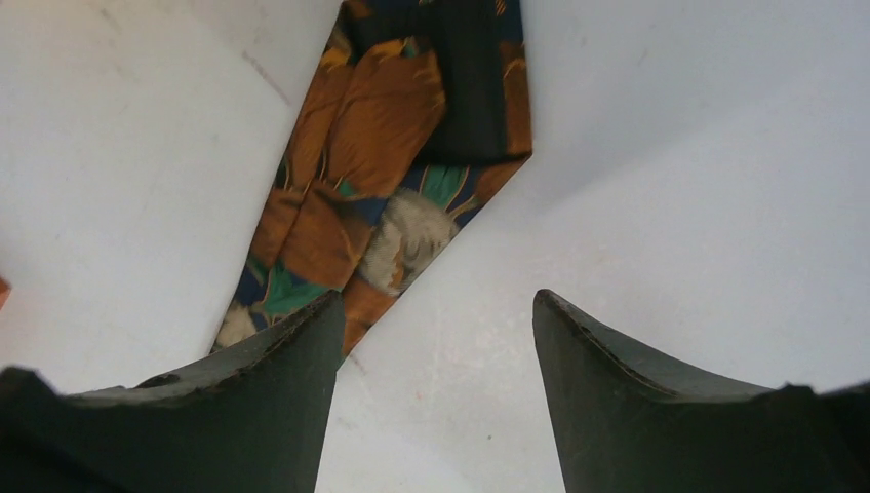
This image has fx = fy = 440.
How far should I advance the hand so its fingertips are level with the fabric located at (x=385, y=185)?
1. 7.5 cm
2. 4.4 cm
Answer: 2
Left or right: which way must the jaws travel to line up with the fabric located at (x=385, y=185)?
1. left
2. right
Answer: 1
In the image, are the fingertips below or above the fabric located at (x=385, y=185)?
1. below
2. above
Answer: 1
